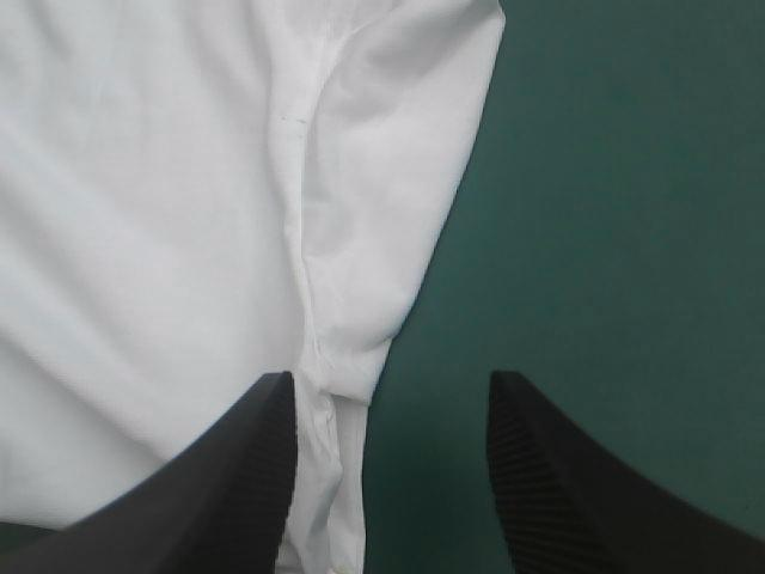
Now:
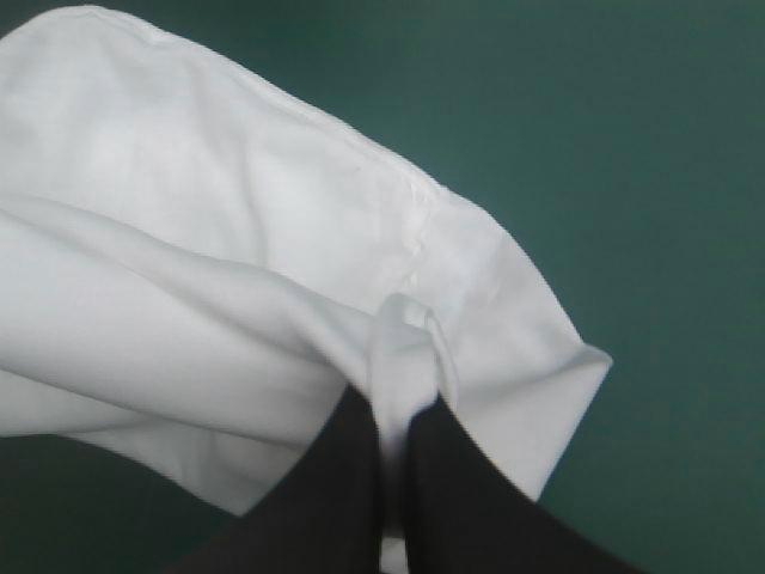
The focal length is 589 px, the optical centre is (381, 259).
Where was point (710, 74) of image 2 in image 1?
out of view
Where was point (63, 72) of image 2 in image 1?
out of view
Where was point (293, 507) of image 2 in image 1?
on the gripper
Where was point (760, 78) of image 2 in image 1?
out of view
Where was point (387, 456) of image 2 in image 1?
on the gripper
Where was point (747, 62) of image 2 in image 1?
out of view
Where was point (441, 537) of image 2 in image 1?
on the gripper
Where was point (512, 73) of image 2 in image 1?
out of view
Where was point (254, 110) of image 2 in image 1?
out of view
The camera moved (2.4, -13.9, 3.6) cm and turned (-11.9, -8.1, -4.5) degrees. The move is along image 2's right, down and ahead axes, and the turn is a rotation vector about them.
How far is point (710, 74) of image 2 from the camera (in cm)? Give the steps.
Match in image 1: out of view, so can't triangulate
Depth ≈ 22.9 cm
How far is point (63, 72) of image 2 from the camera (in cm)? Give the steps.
Match in image 1: out of view, so can't triangulate
Depth ≈ 24.5 cm
